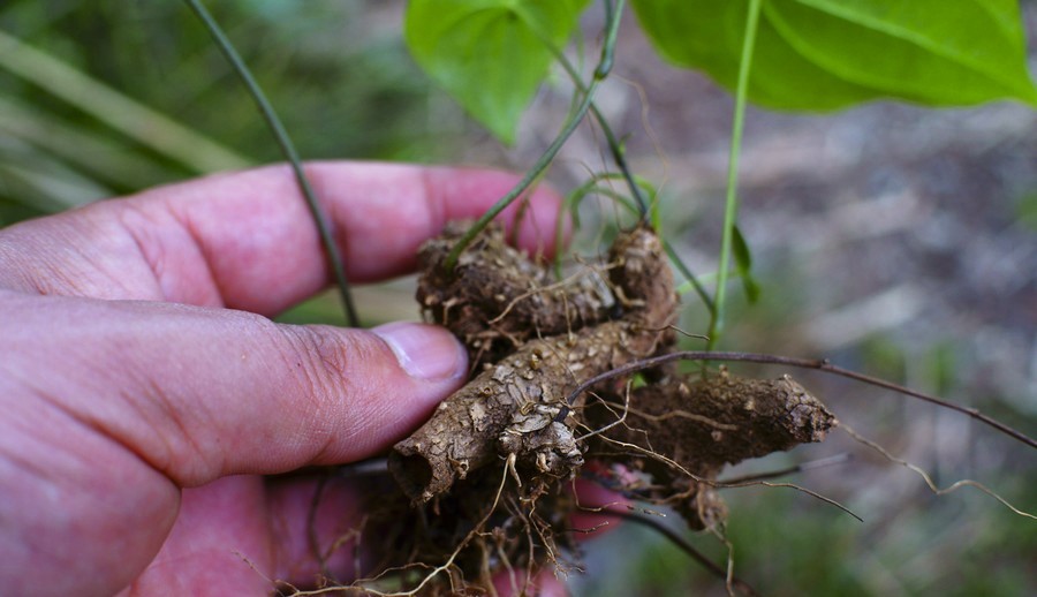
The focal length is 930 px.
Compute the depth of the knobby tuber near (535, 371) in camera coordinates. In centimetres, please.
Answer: It's 15.3 centimetres away.
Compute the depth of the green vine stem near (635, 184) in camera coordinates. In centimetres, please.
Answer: It's 17.6 centimetres away.
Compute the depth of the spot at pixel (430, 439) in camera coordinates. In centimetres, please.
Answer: It's 14.1 centimetres away.
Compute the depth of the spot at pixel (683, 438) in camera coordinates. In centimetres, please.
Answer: It's 15.8 centimetres away.
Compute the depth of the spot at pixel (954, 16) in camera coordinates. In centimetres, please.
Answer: It's 17.4 centimetres away.
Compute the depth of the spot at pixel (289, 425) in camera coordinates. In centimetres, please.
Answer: It's 14.0 centimetres away.
